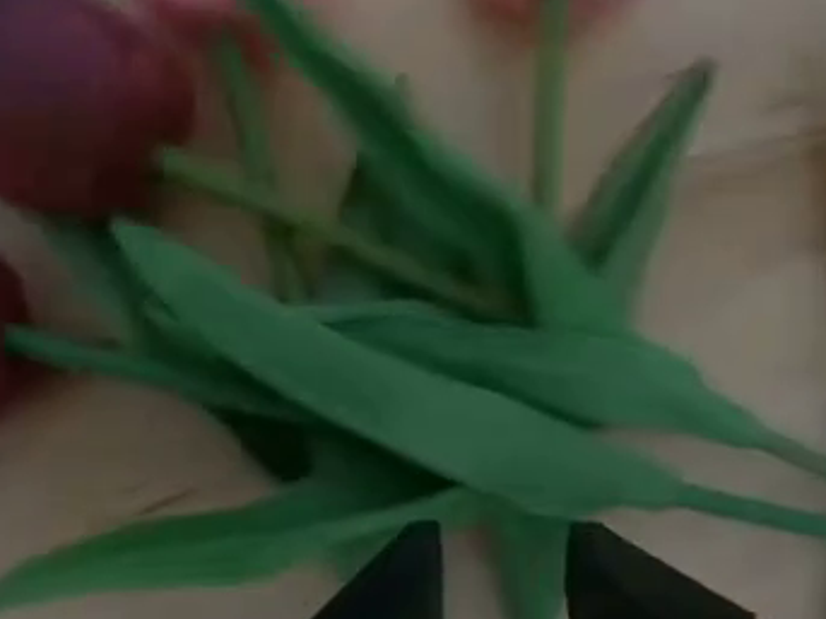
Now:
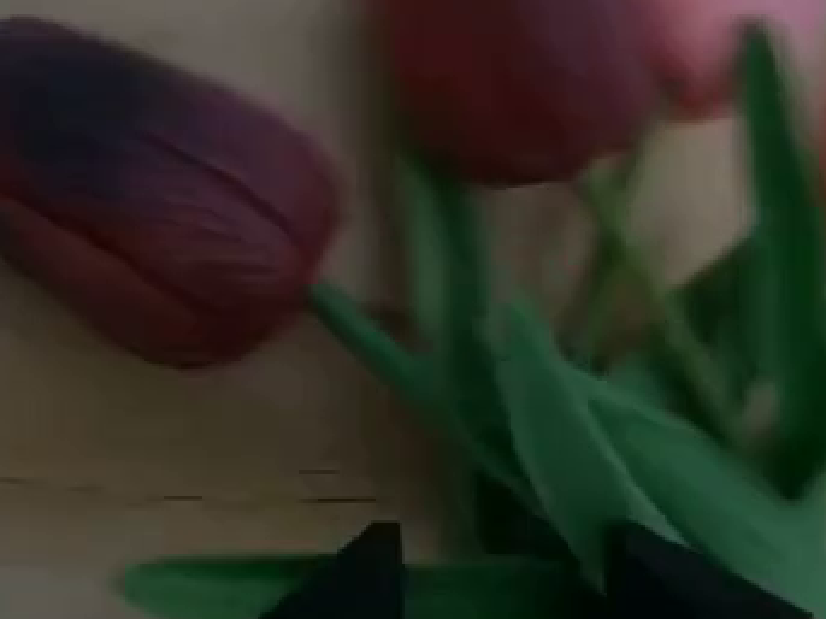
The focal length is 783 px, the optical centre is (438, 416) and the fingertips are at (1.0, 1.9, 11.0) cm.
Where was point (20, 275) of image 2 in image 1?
out of view
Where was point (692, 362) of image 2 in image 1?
[378, 260]
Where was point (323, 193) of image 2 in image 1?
out of view
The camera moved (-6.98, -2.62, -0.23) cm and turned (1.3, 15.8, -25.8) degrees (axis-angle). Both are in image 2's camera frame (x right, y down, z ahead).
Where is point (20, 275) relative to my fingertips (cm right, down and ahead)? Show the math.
Match in image 1: out of view, so can't triangulate
Estimated depth ≈ 10.7 cm
Right of the camera = (x − centre x) × depth / focal length = (20 − 438) × 10.7 / 783 = -5.7 cm
Down from the camera = (y − centre y) × depth / focal length = (275 − 416) × 10.7 / 783 = -1.9 cm
From the fingertips = (right, down, depth) − fingertips = (-5.7, -1.9, 10.7) − (1.0, 1.9, 11.0) = (-6.7, -3.8, -0.3) cm
Would closing now pinch that exact spot? no
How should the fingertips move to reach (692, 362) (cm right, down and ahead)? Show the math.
Match in image 1: (378, 260)
Lens distortion: small
Corrected for the turn = (378, 260) rotated by (-1.3, -15.8, 25.8) degrees = (235, 211)
Disparity in x = 235 − 692 = -457 px
Pixels from centre = 235 − 438 = -203 px
Depth = (focal length × move right − pixels from centre × move ahead) / disparity = (783 × (-6.98) − (-203) × (-0.23)) / (-457) = (-5465.34 − 46.69) / (-457) = -5512.03 / (-457) = 12.1 cm
Right of the camera = (x − centre x) × depth / focal length = (692 − 438) × 12.1 / 783 = 3.9 cm
Down from the camera = (y − centre y) × depth / focal length = (362 − 416) × 12.1 / 783 = -0.8 cm
From the fingertips = (right, down, depth) − fingertips = (3.9, -0.8, 12.1) − (1.0, 1.9, 11.0) = (2.9, -2.7, 1.1) cm
Would closing now pinch that exact spot? no
